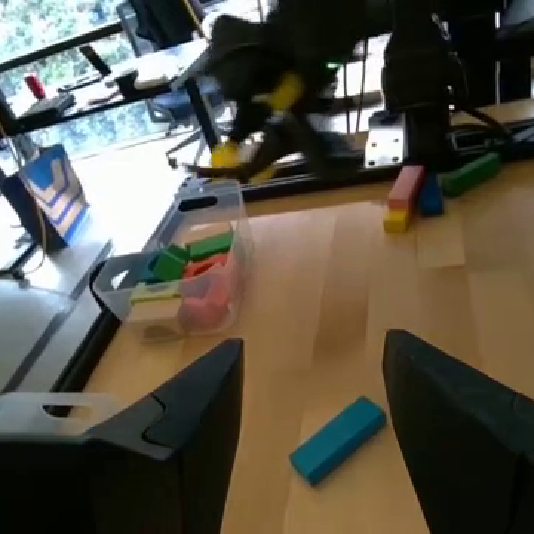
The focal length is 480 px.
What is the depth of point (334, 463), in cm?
34.6
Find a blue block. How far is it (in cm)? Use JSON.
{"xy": [338, 436], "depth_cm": 35.2}
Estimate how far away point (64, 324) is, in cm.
219.4
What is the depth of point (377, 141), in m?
0.687
